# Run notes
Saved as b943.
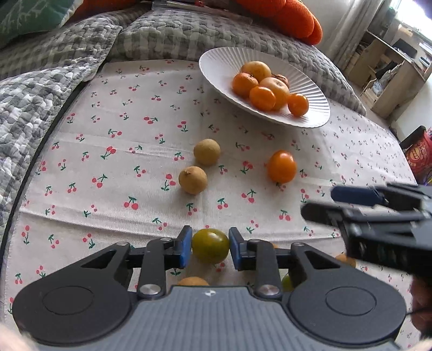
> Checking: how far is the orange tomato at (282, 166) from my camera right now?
0.203 m
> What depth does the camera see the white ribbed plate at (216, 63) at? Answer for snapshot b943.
0.271 m
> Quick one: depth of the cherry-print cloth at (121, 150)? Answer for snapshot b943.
0.201 m
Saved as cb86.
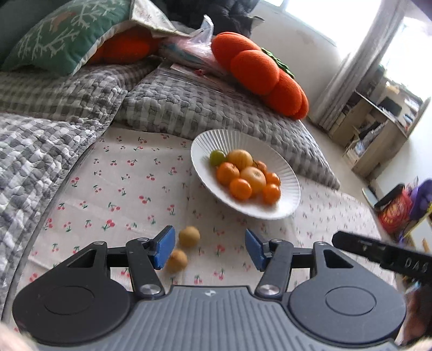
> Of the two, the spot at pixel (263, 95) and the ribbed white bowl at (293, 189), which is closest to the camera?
the ribbed white bowl at (293, 189)
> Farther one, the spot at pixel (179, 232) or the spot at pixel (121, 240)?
the spot at pixel (179, 232)
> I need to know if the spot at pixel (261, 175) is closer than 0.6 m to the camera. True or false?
true
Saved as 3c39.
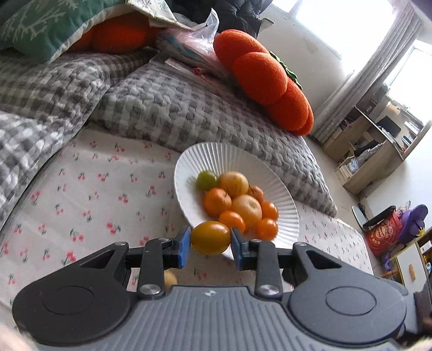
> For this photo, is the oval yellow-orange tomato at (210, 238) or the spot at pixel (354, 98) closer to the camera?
the oval yellow-orange tomato at (210, 238)
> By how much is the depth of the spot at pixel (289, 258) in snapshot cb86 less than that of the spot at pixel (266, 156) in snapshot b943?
0.156 m
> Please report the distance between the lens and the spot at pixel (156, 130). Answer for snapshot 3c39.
0.316 m
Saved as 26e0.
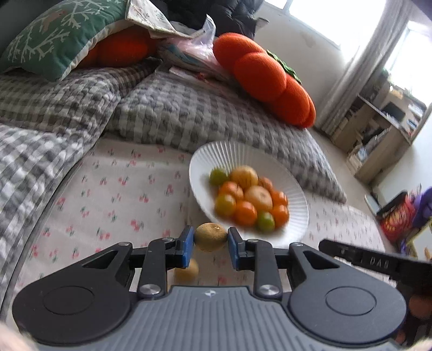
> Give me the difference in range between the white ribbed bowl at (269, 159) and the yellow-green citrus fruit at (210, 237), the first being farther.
0.236 m
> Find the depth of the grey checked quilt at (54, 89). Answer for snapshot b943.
0.177 m
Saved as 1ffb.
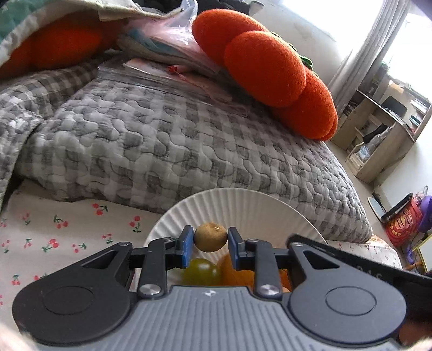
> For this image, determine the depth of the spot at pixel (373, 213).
1.208 m
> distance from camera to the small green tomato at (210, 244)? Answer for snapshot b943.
0.138 m
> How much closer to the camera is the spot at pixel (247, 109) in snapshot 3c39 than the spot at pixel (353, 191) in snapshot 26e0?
0.979 m
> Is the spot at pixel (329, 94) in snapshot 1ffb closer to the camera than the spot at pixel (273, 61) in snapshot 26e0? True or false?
true
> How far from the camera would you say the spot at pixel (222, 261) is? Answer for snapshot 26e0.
0.250 m
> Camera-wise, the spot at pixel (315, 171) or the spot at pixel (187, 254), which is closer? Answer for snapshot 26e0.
the spot at pixel (187, 254)
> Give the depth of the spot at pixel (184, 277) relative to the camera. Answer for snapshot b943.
0.151 m
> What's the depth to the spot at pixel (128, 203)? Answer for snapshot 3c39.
0.242 m
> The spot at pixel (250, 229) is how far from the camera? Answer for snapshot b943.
0.184 m
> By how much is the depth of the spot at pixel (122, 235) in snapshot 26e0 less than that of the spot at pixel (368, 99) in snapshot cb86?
1.394 m
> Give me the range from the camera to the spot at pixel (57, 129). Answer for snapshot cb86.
0.239 m
